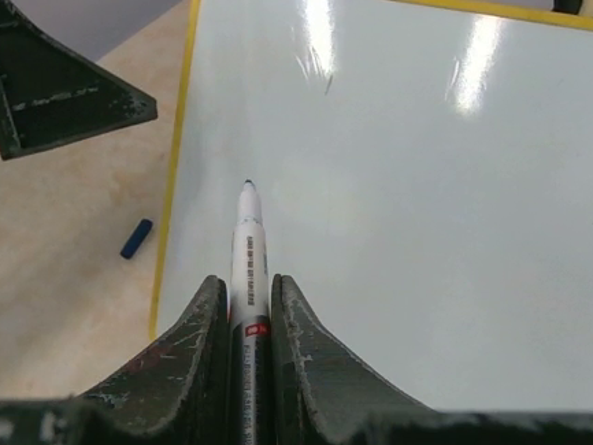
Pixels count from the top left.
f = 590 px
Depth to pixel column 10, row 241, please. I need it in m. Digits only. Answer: 0.570
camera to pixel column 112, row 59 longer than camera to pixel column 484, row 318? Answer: Yep
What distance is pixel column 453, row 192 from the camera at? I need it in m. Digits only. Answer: 0.322
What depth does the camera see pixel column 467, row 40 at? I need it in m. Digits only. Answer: 0.304
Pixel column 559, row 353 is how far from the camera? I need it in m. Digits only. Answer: 0.315
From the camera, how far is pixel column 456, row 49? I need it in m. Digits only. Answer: 0.307
